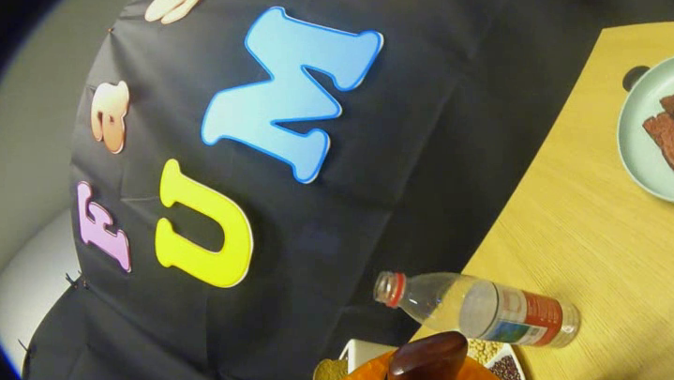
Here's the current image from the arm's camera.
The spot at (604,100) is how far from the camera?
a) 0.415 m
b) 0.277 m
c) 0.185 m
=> b) 0.277 m
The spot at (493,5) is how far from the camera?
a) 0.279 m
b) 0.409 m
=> b) 0.409 m
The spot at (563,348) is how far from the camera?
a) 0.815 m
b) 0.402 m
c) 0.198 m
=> c) 0.198 m
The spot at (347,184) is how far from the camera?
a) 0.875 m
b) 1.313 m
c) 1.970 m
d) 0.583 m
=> d) 0.583 m
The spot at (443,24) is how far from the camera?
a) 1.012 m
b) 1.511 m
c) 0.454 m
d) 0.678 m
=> c) 0.454 m
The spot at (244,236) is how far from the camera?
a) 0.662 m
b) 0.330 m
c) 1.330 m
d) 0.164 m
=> a) 0.662 m
